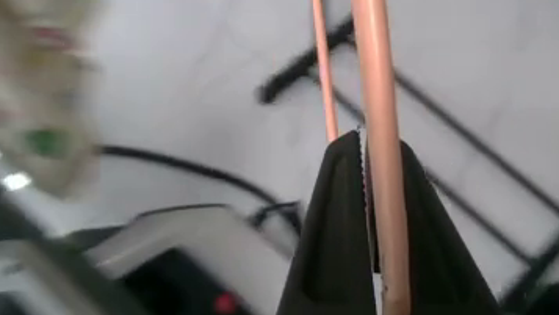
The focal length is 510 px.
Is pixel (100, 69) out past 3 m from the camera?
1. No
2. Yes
1
